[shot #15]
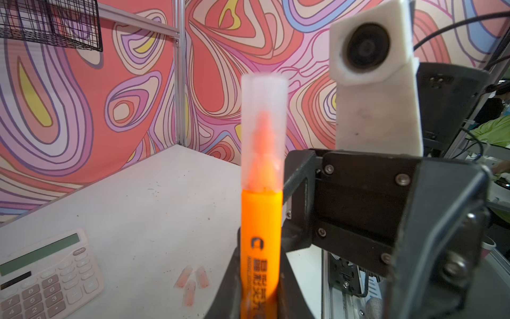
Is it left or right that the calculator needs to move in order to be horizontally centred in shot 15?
right
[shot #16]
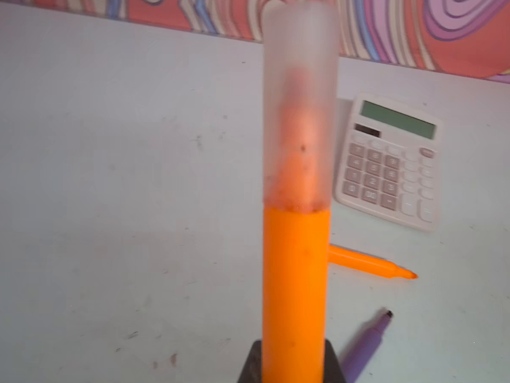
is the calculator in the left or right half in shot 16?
right
